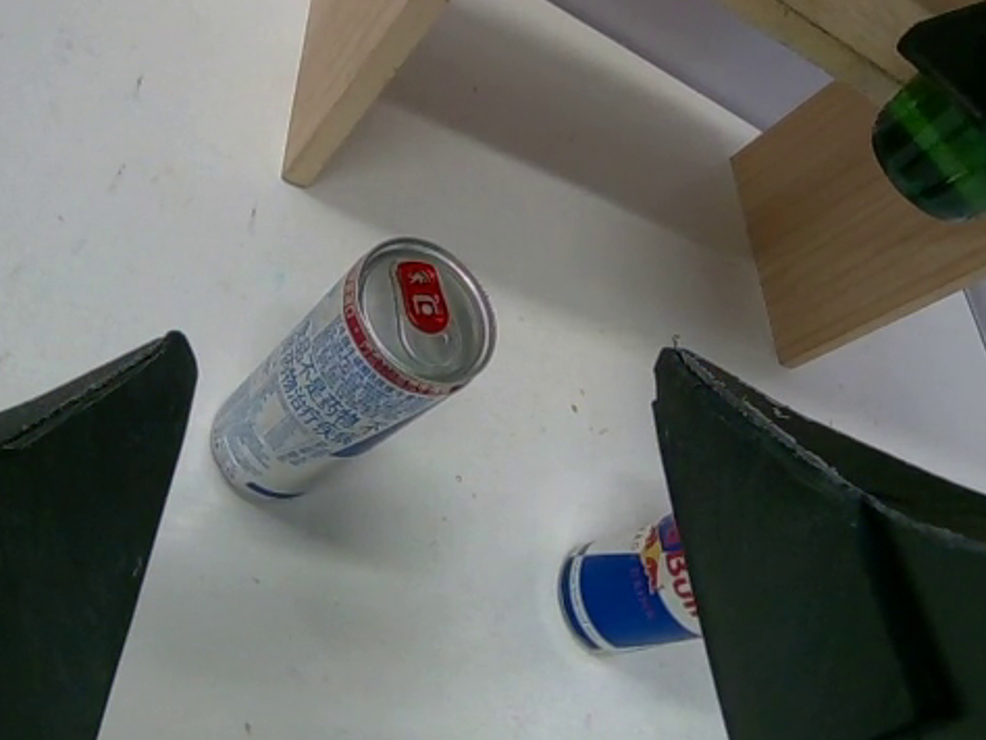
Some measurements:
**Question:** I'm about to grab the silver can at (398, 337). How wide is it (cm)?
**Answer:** 4.9 cm

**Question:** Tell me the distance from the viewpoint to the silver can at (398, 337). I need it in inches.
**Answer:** 9.7 in

